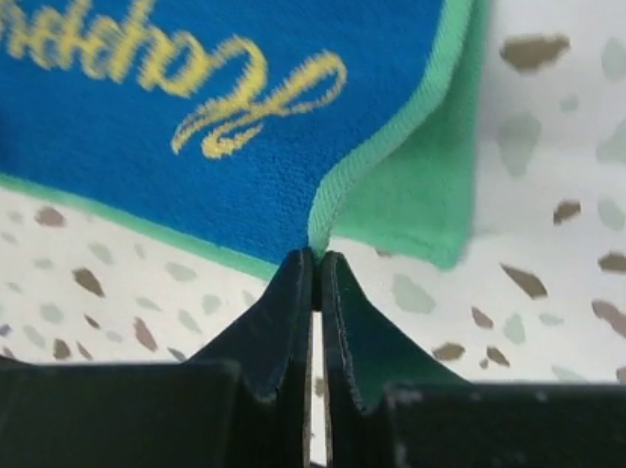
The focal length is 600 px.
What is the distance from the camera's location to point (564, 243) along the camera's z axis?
19.8 centimetres

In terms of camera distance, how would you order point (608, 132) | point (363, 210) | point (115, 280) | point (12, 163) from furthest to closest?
1. point (115, 280)
2. point (12, 163)
3. point (363, 210)
4. point (608, 132)

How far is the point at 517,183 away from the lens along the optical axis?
194 millimetres

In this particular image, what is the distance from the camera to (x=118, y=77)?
230mm

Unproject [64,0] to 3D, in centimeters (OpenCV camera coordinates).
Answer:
(-9.6, -9.0, 22.3)

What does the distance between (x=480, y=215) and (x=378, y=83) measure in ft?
0.190

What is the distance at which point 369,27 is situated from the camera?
183 millimetres

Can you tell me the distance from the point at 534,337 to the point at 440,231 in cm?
5.4

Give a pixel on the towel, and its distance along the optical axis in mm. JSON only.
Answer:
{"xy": [176, 5], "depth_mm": 205}

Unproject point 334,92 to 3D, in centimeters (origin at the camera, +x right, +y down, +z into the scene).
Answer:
(0.7, -4.7, 19.7)

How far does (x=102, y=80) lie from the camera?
0.234 m

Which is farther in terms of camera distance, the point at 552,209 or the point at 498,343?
the point at 498,343

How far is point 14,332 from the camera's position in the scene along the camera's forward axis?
0.368 metres

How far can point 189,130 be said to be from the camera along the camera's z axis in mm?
228

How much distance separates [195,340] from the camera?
30.1cm

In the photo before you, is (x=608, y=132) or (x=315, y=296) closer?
(x=315, y=296)

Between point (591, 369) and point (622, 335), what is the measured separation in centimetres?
1.9

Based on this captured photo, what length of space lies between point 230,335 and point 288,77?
0.423 feet
